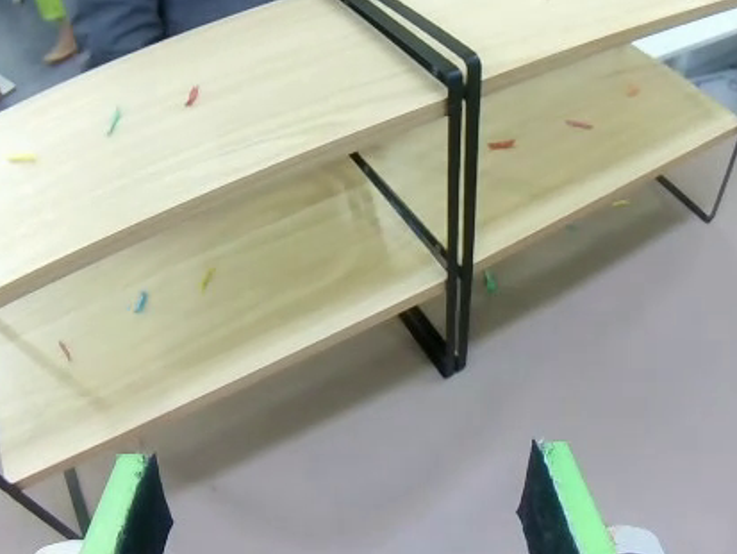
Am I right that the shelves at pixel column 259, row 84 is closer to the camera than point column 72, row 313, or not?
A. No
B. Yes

B

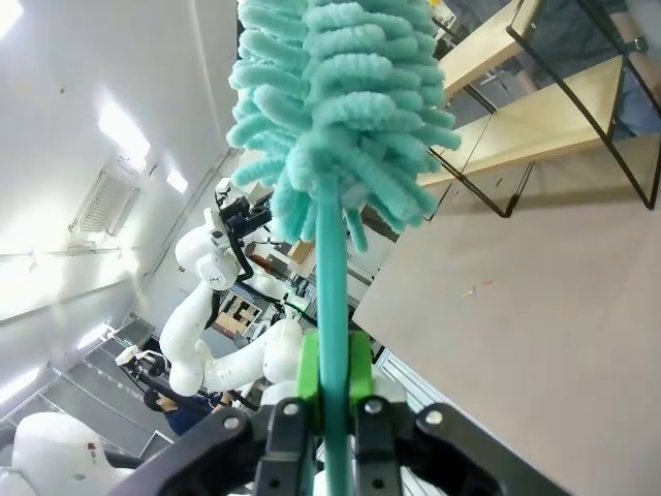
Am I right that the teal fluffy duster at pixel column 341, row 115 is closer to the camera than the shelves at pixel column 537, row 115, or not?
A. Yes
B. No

A

